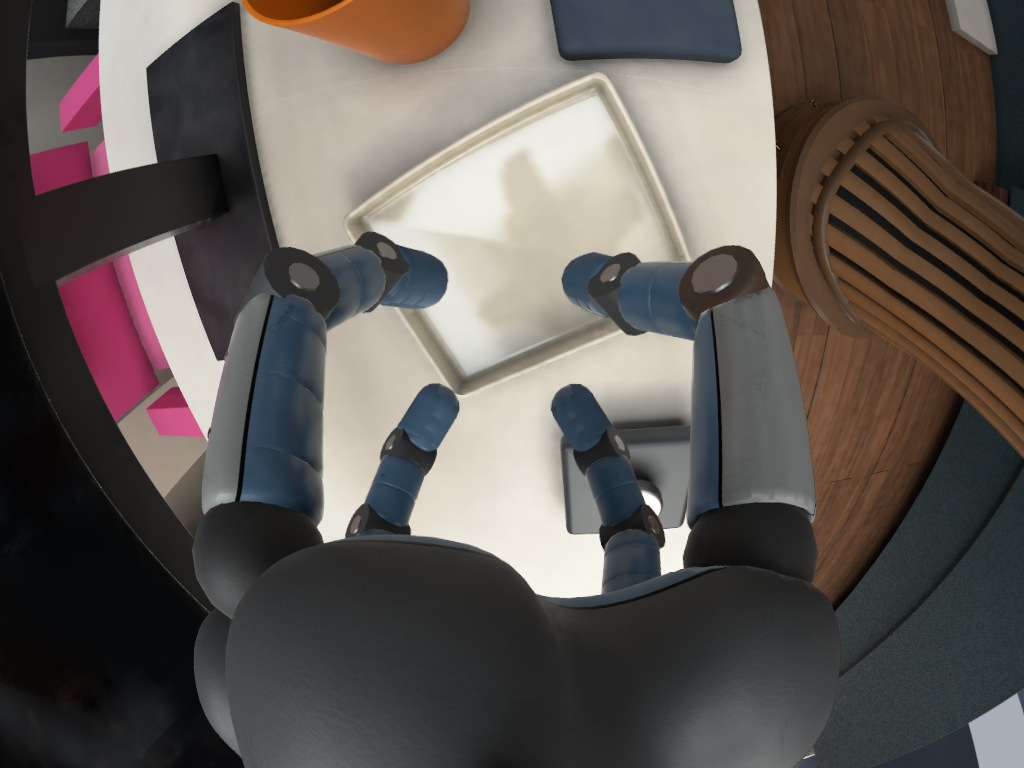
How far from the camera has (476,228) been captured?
29.0cm

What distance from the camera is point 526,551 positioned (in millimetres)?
490

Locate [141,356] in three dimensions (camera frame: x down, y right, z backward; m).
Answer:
(-0.053, -0.719, -0.547)

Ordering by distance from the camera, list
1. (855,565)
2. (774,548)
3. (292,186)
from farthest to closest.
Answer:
(855,565) > (292,186) > (774,548)

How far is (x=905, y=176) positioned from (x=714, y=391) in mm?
921

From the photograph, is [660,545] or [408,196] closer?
[660,545]

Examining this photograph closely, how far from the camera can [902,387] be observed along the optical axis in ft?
3.427

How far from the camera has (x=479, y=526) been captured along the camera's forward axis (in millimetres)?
473

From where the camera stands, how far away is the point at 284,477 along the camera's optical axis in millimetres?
55

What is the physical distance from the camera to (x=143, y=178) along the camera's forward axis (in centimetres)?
18.4

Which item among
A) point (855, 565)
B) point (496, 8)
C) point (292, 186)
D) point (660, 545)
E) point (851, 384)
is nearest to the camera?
point (660, 545)

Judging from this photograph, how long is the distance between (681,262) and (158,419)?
81.6 centimetres

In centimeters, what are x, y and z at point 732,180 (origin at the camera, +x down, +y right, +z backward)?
(-15.5, 16.8, -24.8)

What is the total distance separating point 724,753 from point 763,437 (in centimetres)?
4.7

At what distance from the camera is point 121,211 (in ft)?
0.559

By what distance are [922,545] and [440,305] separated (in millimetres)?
2201

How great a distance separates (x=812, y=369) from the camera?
1.075 m

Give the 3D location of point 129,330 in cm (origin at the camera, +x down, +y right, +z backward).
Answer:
(-10.2, -72.7, -51.6)

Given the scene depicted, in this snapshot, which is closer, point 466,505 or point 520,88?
point 520,88

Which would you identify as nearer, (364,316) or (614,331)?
(614,331)

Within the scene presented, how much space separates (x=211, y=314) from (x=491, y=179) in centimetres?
32.6

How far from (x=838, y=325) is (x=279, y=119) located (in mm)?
1078

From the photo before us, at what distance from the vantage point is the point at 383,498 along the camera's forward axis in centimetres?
15.8
